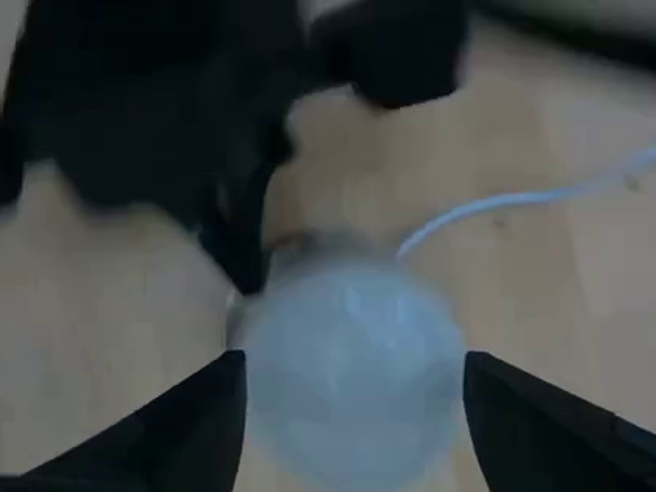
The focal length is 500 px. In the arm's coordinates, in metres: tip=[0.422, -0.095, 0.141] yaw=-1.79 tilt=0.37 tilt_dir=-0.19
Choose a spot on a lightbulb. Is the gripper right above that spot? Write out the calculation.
Lightbulb: at (351, 373)
Where the gripper would land: (349, 356)
Gap right in the picture ~ 0.001 m
Gap up in the picture ~ -0.004 m
Picture right, in the arm's axes = (cos(yaw), sin(yaw)) = (cos(-1.79), sin(-1.79)) = (-0.217, -0.976)
Picture up, in the arm's axes = (-sin(yaw), cos(yaw)) = (0.976, -0.217)
Move = gap right * picture right + gap up * picture up = 0.001 * (-0.217, -0.976) + (-0.004) * (0.976, -0.217) = (-0.004, 0.000) m
Goal = tip + move = (0.422, -0.095) + (-0.004, 0.000) = (0.418, -0.095) m
Distance to move = sqrt((-0.004)**2 + 0.000**2) = 0.004 m
Lined up (within 0.02 m)? 0.004 < 0.02, so yes
